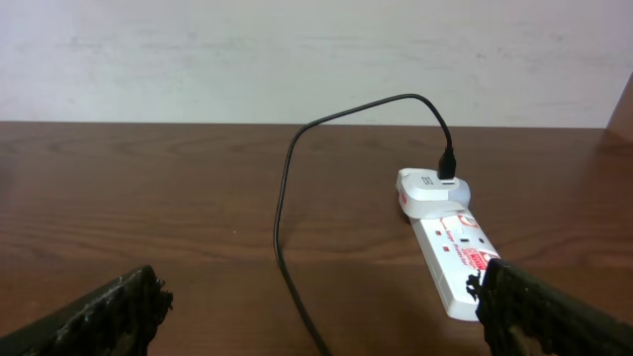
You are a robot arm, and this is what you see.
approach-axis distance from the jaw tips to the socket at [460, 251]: 17.2 centimeters
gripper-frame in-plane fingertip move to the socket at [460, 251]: 13.6 centimeters right; 11.7 centimeters down
